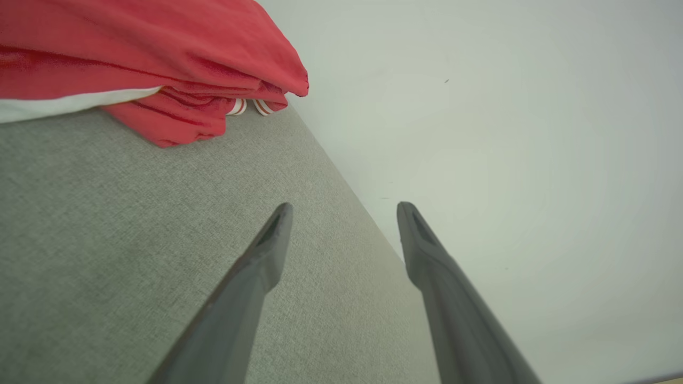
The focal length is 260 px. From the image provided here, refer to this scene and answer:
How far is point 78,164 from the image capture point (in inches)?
5.41

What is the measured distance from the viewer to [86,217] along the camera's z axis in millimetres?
132

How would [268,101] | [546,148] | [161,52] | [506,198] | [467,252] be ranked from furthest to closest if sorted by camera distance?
[467,252] → [506,198] → [546,148] → [268,101] → [161,52]

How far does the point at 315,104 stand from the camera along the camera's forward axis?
586 mm

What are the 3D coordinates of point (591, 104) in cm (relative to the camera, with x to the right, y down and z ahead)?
(52.7, -21.2, 52.5)

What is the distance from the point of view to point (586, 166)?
59.0cm

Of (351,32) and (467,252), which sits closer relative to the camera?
(351,32)

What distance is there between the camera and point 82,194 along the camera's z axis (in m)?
0.134

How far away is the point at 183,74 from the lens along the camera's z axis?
0.165 metres

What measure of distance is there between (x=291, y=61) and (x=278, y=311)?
0.786 feet

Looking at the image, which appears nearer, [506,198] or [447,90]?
[447,90]

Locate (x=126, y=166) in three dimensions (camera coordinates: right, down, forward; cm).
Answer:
(-13.8, -2.4, 15.9)

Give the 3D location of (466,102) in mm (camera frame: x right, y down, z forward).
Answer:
(265, -218, 552)

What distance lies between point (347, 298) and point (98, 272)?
22.8cm

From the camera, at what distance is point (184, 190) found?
0.613 feet

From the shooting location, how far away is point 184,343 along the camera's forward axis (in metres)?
0.054

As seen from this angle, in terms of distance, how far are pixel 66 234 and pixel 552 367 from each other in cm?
139.2

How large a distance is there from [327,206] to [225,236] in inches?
7.18

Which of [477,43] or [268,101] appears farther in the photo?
[477,43]

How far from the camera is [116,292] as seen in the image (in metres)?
0.131

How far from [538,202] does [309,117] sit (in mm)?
609

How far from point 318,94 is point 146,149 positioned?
0.457m

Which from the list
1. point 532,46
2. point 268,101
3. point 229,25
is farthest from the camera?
point 532,46
